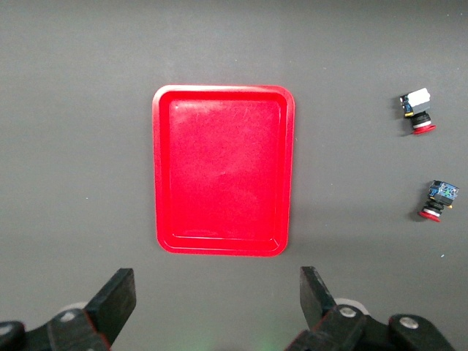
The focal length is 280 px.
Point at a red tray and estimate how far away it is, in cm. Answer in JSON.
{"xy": [223, 138], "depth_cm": 56.1}
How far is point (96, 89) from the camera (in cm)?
55.7
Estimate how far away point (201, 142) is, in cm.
56.5
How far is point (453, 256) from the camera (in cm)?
58.2
